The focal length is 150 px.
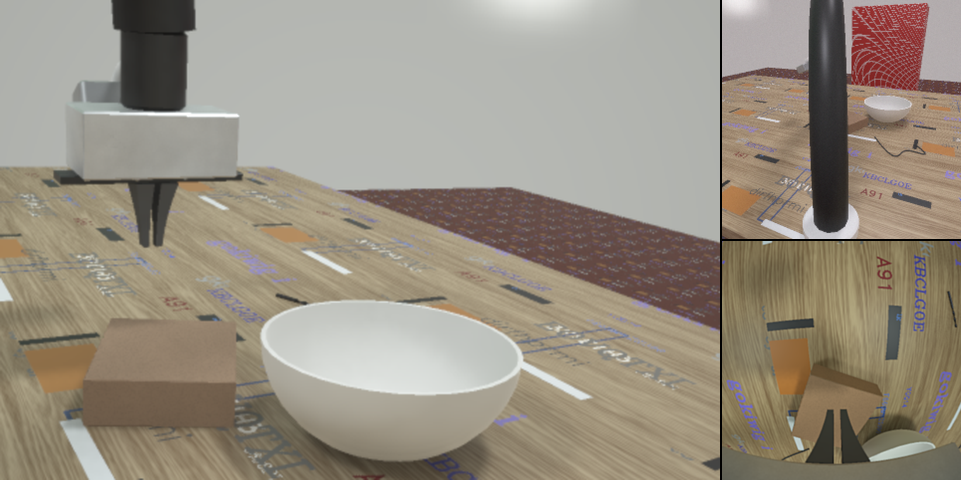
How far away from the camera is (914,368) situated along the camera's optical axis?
0.640 ft

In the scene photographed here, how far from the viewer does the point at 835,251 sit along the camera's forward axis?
0.437 ft

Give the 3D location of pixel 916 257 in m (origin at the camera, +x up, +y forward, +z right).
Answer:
(0.130, 0.137, 0.096)

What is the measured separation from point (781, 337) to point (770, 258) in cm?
10.0

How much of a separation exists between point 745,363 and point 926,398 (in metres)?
0.295

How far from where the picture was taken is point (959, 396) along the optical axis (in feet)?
0.749

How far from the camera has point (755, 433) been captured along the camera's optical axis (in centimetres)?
23.3

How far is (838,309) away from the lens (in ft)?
0.525

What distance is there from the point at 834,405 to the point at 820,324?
9.7 centimetres

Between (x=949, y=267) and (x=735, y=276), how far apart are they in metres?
0.289

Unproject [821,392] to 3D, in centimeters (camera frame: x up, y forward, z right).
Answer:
(-3.6, 16.3, -2.3)

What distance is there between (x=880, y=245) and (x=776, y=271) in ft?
0.410

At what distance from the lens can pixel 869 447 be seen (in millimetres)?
194

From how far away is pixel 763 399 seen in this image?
0.660 feet

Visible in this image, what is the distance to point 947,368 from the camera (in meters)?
0.200

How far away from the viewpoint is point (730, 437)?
0.241 metres

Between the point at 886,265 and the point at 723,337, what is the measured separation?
23.5cm

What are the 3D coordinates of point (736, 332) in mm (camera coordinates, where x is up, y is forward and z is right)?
(39, 159, -140)
